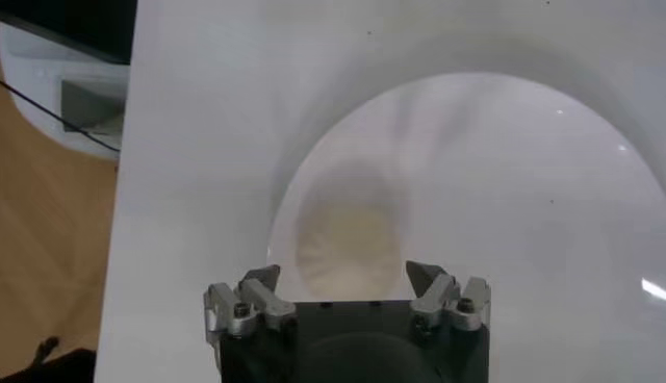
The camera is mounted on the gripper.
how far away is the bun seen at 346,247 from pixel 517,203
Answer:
Best guess: 14.6 centimeters.
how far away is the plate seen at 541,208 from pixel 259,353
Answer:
Best guess: 25.1 centimeters.
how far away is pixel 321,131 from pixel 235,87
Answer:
Best guess: 8.2 centimeters.
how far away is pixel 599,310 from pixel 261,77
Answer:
Best guess: 34.0 centimeters.
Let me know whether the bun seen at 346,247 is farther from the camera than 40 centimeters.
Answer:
no
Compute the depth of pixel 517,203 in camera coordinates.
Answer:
Around 28.0 centimeters.
